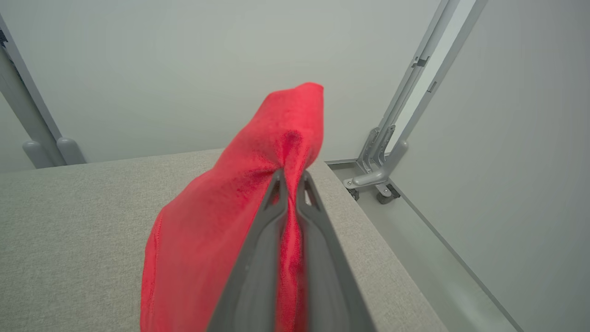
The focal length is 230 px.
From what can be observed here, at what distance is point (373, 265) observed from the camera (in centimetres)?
29.5

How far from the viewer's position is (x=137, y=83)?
437 mm

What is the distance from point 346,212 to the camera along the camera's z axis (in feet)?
1.18

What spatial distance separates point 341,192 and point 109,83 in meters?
0.48

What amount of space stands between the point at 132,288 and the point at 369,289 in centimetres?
25.9

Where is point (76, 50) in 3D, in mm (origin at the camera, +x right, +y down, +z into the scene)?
(-377, -195, 374)

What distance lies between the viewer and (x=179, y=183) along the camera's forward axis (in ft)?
1.10

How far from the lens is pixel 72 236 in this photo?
0.24 metres

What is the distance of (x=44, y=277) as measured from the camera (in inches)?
8.22

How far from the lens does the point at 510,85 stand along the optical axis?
0.44 meters

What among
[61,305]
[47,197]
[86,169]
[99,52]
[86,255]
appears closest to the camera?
[61,305]

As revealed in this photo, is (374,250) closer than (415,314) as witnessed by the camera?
No

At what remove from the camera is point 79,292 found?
206mm

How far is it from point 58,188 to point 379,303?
44.1 centimetres

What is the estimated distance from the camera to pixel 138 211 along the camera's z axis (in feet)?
0.94

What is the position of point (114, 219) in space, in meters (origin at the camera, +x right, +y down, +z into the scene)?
(-0.221, 0.070, 0.271)

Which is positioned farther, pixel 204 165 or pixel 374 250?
pixel 204 165

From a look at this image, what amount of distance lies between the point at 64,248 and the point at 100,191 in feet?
0.29

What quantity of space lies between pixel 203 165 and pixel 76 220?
0.17 meters

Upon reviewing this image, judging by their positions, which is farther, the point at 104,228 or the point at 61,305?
the point at 104,228

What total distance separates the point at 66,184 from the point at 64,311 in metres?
0.18

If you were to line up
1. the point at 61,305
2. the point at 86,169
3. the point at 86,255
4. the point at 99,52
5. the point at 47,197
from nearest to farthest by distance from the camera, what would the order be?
the point at 61,305, the point at 86,255, the point at 47,197, the point at 86,169, the point at 99,52

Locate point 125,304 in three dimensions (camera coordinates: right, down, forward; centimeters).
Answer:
(-16.1, 13.5, 20.8)
